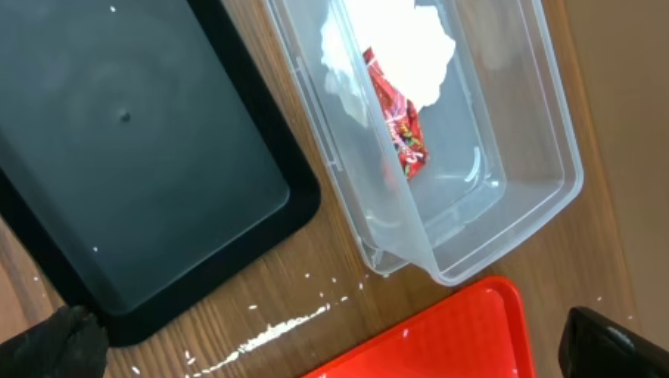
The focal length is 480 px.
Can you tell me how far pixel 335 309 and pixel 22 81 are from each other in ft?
0.98

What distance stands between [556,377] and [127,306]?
0.50 m

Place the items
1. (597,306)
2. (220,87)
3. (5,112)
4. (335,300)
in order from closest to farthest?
(5,112) → (220,87) → (335,300) → (597,306)

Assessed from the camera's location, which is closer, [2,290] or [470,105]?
[2,290]

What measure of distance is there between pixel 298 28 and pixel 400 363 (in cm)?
32.4

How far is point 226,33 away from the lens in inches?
14.34

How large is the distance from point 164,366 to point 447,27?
0.39 metres

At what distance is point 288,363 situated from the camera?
1.365 ft

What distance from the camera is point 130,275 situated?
350mm

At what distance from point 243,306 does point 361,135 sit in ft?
0.55

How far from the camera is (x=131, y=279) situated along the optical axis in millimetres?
350

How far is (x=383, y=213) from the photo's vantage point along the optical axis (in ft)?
1.36

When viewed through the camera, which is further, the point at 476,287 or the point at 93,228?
the point at 476,287

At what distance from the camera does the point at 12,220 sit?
30.5 centimetres

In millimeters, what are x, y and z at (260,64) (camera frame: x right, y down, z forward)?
(-61, -101, 384)

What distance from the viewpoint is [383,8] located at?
0.40m

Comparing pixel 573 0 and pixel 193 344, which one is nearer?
pixel 193 344

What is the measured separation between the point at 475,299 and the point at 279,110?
0.29 metres

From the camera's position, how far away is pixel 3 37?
0.992ft

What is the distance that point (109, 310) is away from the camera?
0.34 m

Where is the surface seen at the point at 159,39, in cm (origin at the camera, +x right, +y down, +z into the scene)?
(-12.9, -11.1, 34.7)

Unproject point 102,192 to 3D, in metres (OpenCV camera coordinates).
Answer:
(-0.164, 0.002, 0.337)

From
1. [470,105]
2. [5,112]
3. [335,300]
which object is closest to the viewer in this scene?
[5,112]
